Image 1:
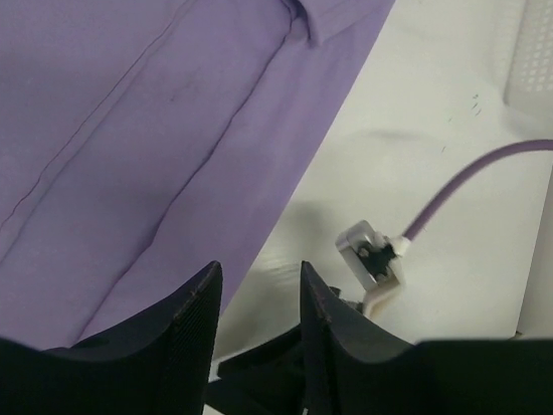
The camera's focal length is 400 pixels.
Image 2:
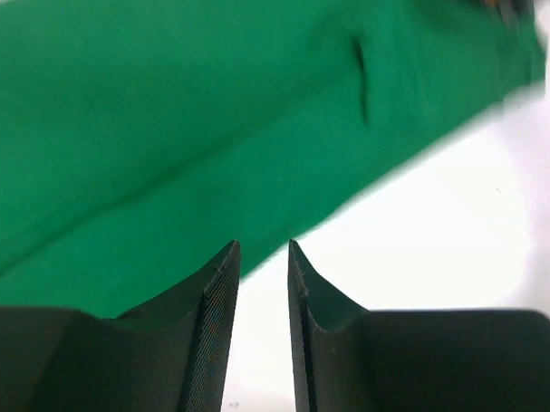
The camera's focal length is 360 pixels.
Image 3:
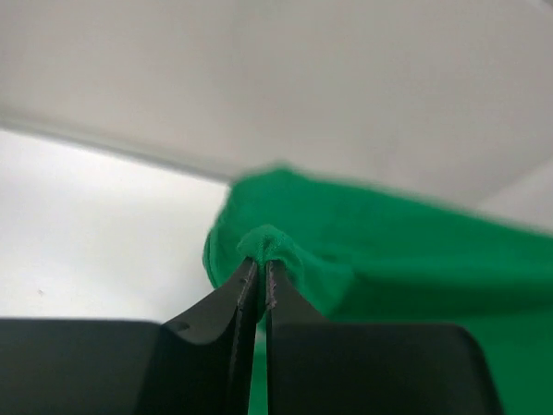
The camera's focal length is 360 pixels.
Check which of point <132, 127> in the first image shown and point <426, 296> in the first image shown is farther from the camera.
My answer is point <426, 296> in the first image shown.
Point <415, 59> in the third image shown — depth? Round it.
The depth is 23 inches.
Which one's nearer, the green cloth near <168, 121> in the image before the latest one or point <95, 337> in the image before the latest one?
Point <95, 337> in the image before the latest one is nearer the lens.
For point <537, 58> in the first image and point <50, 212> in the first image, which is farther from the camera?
Point <537, 58> in the first image is farther.
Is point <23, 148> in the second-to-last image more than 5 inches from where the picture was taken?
Yep.
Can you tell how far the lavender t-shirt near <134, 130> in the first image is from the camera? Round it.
Roughly 10 inches from the viewpoint.
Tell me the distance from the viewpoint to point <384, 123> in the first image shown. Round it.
16 inches or so.
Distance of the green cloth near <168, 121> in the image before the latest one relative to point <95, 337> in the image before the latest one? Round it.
approx 9 inches
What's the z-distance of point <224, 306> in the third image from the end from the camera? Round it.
It's roughly 13 inches from the lens.
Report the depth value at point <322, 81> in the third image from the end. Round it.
Looks like 14 inches.
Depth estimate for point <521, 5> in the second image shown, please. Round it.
Maybe 9 inches.
